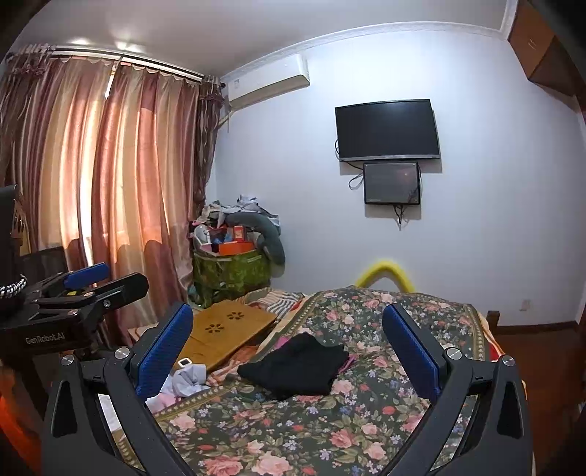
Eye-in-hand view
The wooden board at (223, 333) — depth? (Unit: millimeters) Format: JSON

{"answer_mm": 841}

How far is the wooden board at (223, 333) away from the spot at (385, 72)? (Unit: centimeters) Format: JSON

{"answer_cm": 200.1}

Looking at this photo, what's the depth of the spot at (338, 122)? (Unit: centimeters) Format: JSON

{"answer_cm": 147.7}

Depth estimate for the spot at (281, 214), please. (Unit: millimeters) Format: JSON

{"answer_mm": 1944}

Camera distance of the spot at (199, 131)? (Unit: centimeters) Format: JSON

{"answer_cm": 194.1}

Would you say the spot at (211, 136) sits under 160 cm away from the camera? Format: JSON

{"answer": false}

